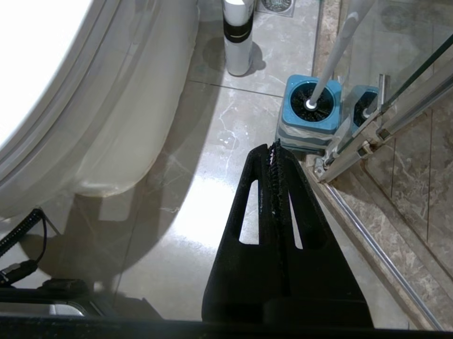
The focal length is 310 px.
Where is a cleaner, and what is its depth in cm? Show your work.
Location: (239, 45)
Edges: (224, 37), (251, 37)
Apparent size = 251 - 224 = 27 px
Actual size ~ 5.3 cm
Depth = focal length * actual size / apparent size = 310 * 5.3 / 27 = 60.9 cm
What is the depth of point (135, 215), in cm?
65.7
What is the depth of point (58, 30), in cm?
26.5
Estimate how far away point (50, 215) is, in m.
0.667
